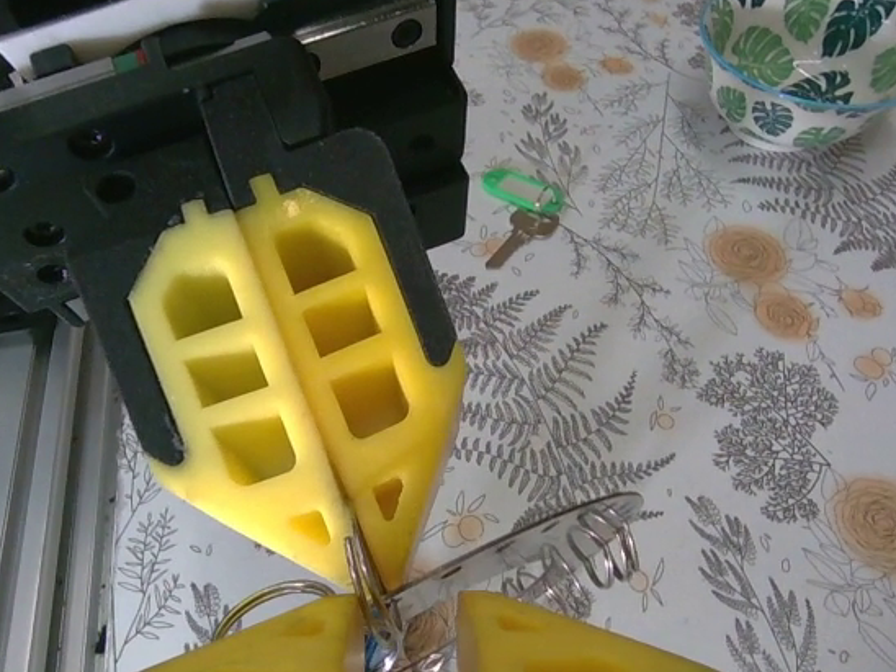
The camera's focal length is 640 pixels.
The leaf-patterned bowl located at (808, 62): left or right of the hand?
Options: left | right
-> right
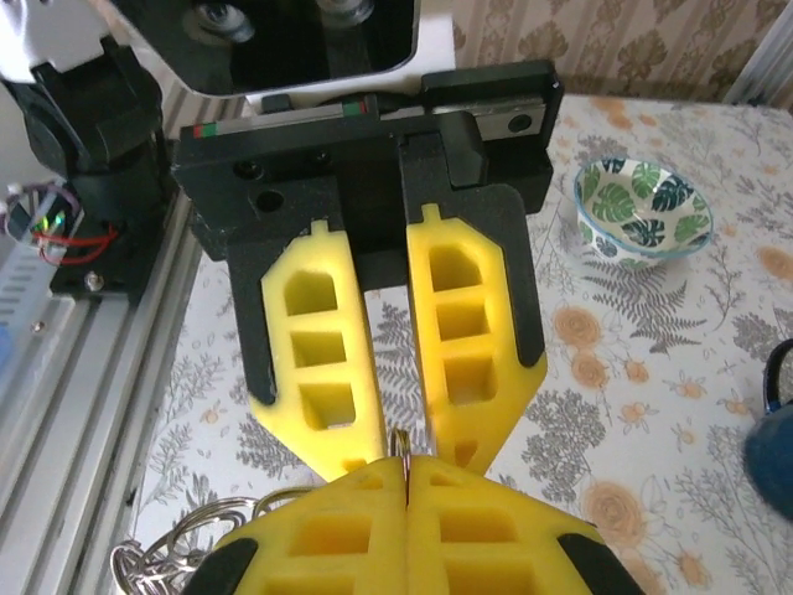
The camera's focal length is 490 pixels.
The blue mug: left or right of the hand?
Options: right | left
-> right
